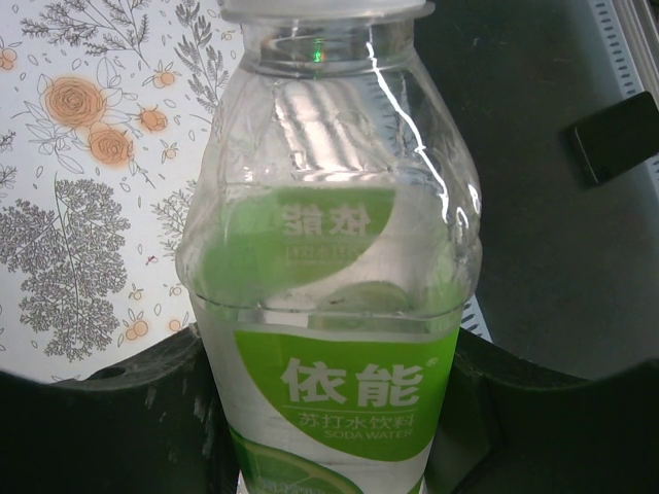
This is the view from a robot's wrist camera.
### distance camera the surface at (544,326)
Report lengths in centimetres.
43.5

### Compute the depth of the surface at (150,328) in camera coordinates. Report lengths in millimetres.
303

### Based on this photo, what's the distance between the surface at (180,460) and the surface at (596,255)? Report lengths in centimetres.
53.3

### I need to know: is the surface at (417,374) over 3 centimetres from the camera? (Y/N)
Y

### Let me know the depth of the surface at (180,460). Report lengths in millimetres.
75

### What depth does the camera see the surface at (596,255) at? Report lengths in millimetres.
476

